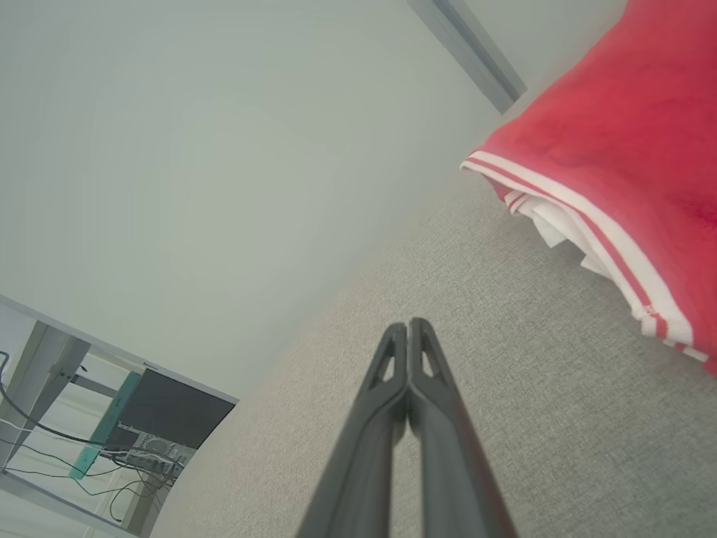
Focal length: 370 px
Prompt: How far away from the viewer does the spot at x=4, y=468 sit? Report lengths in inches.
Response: 39.5 inches.

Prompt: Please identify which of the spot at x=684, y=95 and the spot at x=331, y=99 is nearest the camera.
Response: The spot at x=684, y=95.

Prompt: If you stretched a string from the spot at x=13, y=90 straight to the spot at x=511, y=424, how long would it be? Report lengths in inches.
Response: 31.7 inches.

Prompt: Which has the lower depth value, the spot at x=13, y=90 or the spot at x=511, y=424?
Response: The spot at x=511, y=424.

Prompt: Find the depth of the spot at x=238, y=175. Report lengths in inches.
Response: 27.1 inches.

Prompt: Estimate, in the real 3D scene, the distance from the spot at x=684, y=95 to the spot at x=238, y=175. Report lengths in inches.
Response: 26.0 inches.

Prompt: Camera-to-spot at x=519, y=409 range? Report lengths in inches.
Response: 7.0 inches.

